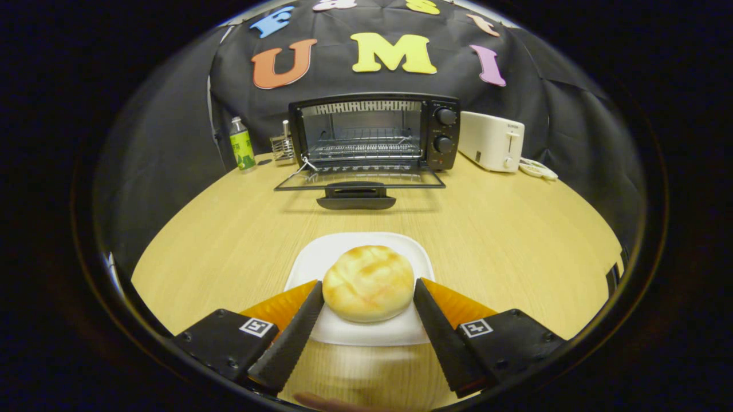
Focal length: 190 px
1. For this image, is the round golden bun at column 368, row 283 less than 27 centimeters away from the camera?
Yes.
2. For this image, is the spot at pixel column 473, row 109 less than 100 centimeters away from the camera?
Yes.
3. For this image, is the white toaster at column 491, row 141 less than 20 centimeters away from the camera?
No.
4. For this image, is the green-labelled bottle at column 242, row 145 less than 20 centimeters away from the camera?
No.
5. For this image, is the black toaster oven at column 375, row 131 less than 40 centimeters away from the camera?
No.
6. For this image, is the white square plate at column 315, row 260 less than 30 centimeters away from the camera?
Yes.
